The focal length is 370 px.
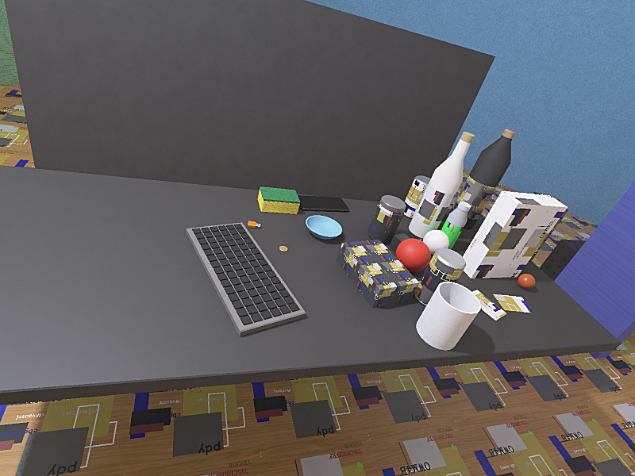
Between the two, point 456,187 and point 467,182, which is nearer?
point 456,187

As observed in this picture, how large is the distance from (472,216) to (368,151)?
461mm

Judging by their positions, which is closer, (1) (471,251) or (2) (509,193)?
(2) (509,193)

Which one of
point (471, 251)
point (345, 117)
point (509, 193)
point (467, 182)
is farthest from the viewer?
point (345, 117)

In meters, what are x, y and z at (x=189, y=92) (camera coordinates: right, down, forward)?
(-0.387, -0.440, 1.114)

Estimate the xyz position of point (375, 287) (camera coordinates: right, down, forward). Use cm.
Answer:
(11.7, 10.0, 74.3)

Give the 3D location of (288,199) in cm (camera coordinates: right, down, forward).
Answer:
(-7.5, -10.0, 96.0)

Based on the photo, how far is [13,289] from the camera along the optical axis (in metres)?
0.58

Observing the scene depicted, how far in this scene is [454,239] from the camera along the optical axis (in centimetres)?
100.8

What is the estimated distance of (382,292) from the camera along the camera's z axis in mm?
739

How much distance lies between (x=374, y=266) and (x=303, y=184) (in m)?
0.70

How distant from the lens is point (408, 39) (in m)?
1.19

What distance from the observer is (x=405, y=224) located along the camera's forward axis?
109.8 cm

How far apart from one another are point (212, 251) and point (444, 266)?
18.57 inches

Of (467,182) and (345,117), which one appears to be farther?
(345,117)

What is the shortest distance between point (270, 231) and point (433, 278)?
0.39 metres

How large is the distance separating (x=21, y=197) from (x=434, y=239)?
0.94 meters

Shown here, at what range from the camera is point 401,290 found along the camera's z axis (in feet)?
2.53

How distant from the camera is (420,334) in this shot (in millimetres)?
726

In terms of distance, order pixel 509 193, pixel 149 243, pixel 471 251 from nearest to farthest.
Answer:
pixel 149 243 < pixel 509 193 < pixel 471 251

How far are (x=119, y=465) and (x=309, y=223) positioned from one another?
0.80 meters

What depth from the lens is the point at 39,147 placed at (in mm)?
1097

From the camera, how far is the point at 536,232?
0.91m
